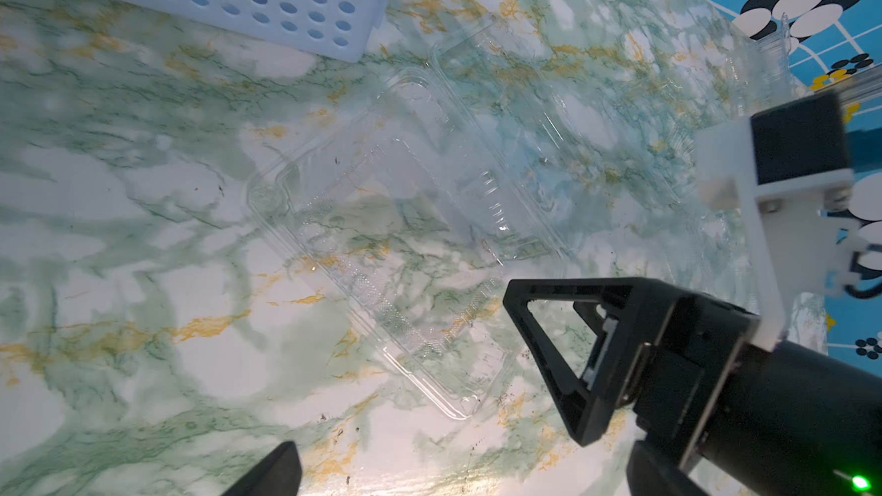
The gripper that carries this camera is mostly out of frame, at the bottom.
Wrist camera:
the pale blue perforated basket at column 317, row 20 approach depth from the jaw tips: 17.8 centimetres
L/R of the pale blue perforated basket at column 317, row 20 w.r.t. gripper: left
